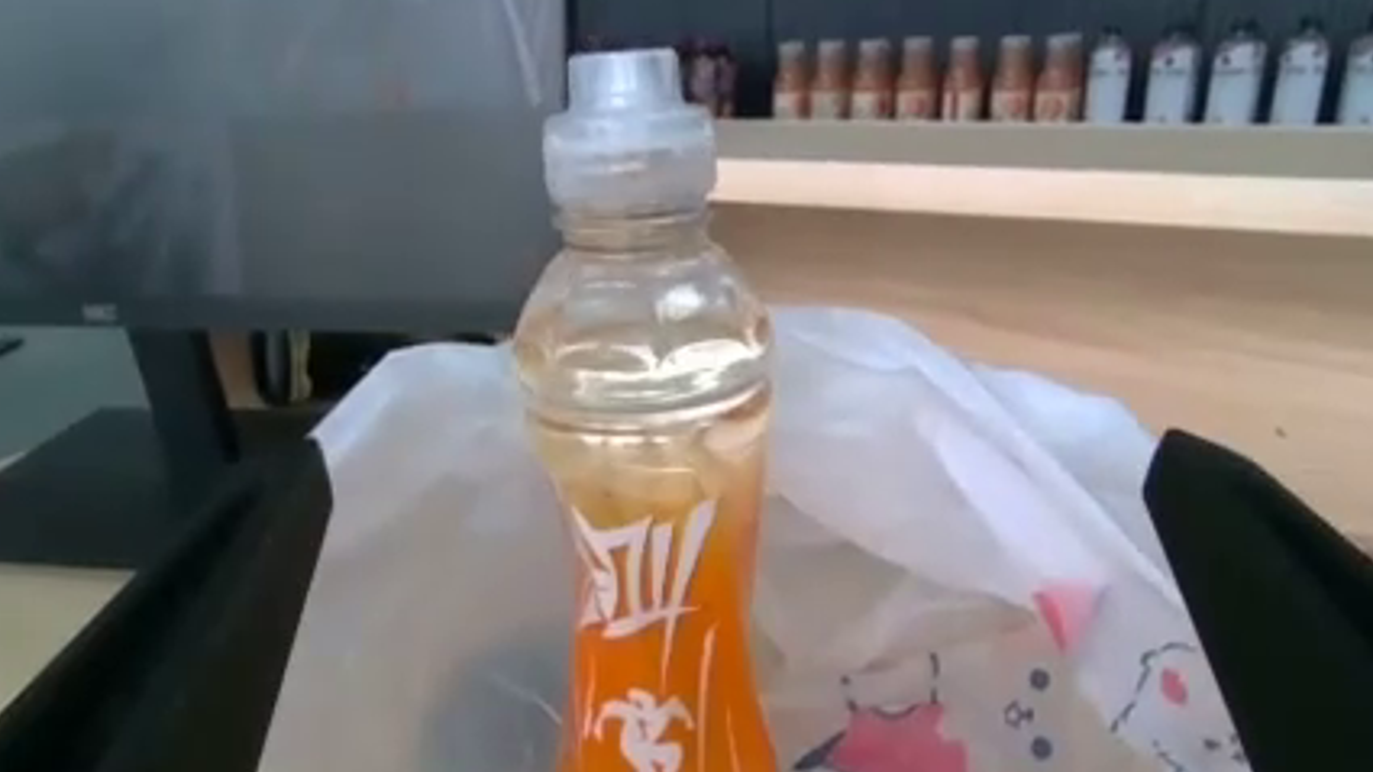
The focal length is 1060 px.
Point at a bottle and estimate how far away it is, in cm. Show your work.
Location: (647, 331)
Endpoints: (549, 469), (765, 466)
Size in the image = sqrt((765 - 549)^2 + (469 - 466)^2) = 216 px
Physical size ≈ 5.2 cm
Distance = focal length * physical size / size in the image = 1060 * 5.2 / 216 = 25.5 cm
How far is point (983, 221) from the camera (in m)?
0.491
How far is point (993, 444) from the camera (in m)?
0.331
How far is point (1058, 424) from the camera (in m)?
0.325
